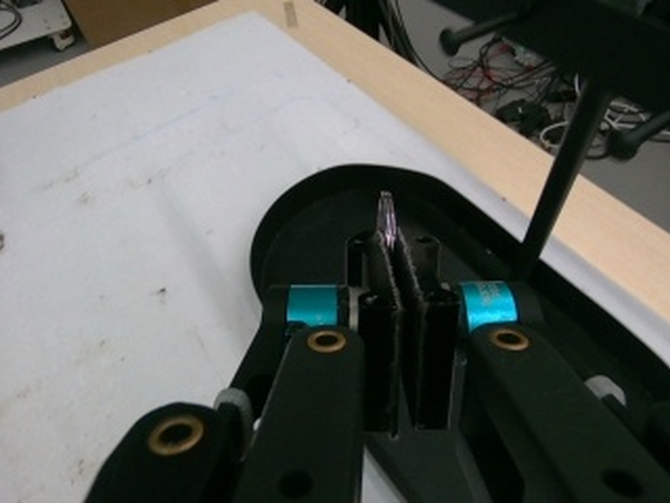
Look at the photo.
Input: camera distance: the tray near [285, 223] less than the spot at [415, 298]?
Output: nope
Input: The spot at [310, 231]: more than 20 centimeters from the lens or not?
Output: yep
